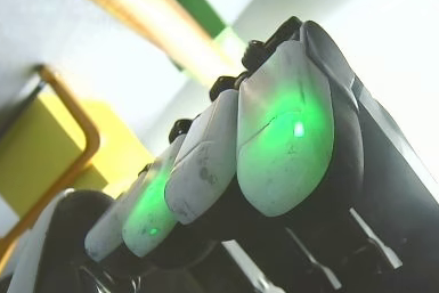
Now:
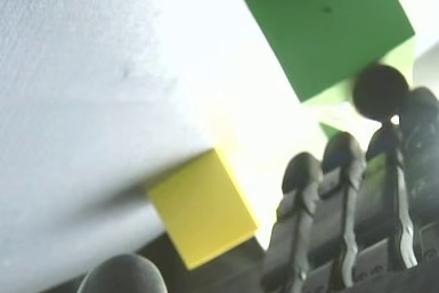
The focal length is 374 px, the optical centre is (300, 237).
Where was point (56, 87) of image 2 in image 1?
out of view
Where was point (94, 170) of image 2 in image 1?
out of view
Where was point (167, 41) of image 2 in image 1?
out of view
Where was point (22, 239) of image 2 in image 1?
out of view
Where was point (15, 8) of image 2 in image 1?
out of view
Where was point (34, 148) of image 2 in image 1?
out of view
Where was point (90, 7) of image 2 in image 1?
out of view
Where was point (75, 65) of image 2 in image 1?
out of view
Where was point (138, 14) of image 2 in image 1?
out of view
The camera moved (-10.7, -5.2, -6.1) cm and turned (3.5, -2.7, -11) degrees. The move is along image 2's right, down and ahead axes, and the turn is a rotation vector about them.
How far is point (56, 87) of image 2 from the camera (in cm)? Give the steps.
In image 1: out of view, so can't triangulate
Depth ≈ 18.0 cm
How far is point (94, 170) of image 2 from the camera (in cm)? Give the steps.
In image 1: out of view, so can't triangulate
Depth ≈ 30.3 cm
